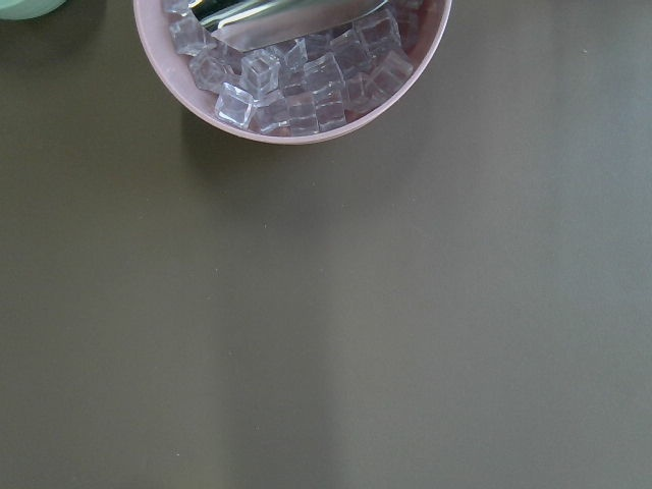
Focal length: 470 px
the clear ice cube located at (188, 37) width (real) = 0.024 m
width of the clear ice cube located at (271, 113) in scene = 0.023 m
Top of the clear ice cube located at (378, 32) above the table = 0.065 m
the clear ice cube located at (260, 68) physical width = 0.026 m
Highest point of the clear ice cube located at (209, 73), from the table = 0.059 m
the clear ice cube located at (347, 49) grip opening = 0.020 m
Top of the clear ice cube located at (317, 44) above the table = 0.061 m
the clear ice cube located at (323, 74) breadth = 0.027 m
